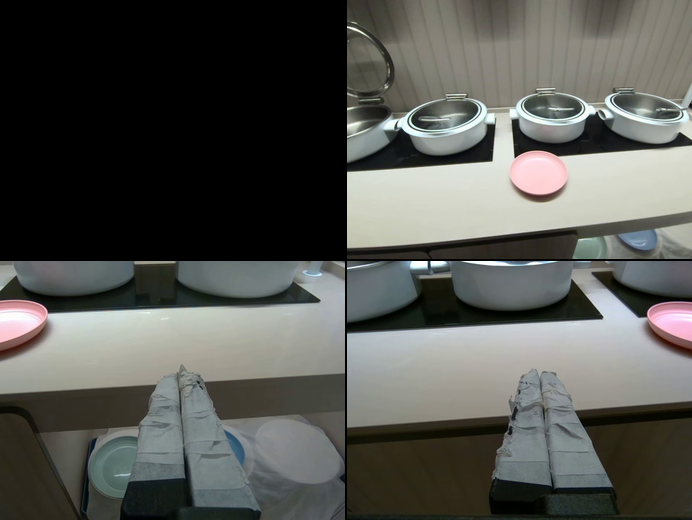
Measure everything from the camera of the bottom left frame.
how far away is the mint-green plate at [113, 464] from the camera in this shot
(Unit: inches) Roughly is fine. 29 inches
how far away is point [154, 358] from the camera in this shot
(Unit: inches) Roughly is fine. 17 inches
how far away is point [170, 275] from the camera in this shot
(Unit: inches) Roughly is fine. 29 inches
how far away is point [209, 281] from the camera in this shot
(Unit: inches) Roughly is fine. 24 inches
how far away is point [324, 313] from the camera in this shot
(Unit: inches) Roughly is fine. 23 inches
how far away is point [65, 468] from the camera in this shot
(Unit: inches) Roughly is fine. 22 inches
